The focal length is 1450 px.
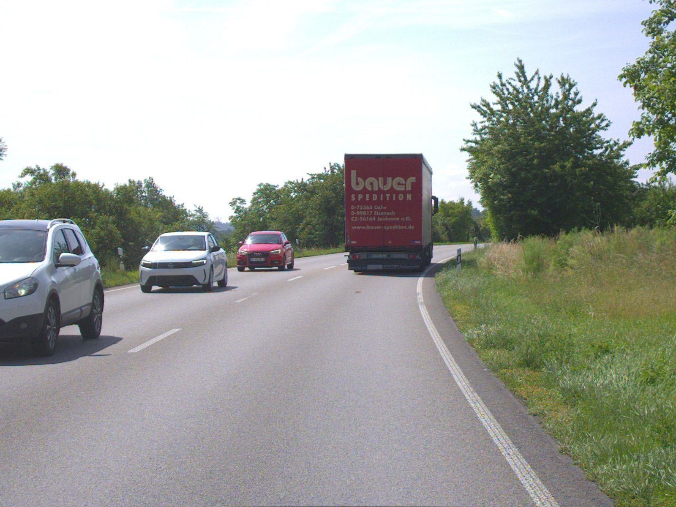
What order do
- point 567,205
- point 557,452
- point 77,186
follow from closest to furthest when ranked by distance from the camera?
point 557,452 → point 77,186 → point 567,205

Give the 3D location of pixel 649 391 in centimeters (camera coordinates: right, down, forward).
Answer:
(256, 112, 1192)

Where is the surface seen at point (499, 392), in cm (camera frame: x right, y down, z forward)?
(153, 131, 1371)

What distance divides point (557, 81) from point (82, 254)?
5307 cm

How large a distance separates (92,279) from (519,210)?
169 feet

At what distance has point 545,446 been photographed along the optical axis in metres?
10.3

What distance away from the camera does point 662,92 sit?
93.9ft

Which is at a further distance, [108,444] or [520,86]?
[520,86]

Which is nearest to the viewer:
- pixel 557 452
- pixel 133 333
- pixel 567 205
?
pixel 557 452

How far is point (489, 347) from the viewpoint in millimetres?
18291

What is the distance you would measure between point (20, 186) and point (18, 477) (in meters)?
55.7

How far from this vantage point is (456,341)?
64.2 ft

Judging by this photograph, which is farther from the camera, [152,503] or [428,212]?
[428,212]

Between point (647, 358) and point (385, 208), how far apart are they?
31806mm

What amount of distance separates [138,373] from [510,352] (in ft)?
15.2

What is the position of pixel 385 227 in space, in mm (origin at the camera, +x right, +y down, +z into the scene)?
(1520, -840, 46534)

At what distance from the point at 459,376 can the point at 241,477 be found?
6.45m

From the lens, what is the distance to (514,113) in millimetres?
70123

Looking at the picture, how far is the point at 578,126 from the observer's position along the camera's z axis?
69.0m

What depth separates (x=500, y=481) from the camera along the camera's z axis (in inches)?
346

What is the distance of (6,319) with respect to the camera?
17412mm

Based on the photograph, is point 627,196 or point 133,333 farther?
point 627,196

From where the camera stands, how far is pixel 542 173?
67857 millimetres
